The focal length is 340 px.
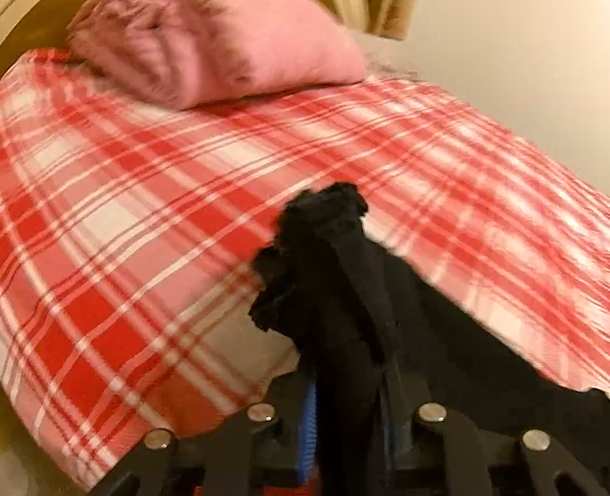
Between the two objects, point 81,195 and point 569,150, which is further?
point 569,150

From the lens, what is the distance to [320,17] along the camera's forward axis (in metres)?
0.557

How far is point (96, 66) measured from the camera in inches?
17.87

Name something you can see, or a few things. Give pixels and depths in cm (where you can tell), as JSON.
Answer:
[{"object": "pants", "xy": [324, 260]}, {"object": "rolled pink blanket", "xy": [213, 43], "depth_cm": 38.3}]

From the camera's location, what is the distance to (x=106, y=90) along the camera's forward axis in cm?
43.2

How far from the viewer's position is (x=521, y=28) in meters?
1.373

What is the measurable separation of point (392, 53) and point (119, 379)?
1.281 meters

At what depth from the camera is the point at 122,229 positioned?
25.6 cm

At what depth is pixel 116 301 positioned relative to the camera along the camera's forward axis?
0.214m

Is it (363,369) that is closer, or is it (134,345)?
(363,369)

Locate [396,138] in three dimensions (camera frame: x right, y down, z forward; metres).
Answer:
(0.156, -0.194, 0.564)

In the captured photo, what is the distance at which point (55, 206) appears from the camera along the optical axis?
0.259 m

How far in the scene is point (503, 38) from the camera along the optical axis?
1.446 m

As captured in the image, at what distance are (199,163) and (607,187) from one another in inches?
95.62

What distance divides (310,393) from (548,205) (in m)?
0.734

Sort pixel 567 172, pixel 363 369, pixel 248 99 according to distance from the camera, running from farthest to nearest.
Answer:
pixel 567 172 > pixel 248 99 > pixel 363 369

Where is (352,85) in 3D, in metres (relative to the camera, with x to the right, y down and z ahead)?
(0.105, -0.395, 0.760)

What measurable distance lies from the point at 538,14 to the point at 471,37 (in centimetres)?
47.9
